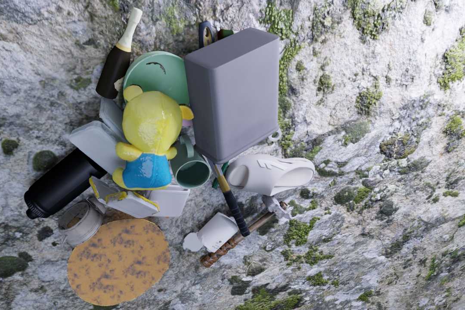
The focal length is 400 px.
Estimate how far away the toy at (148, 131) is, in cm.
79.2
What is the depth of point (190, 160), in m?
0.890
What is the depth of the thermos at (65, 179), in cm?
89.5
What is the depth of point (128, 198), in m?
0.875
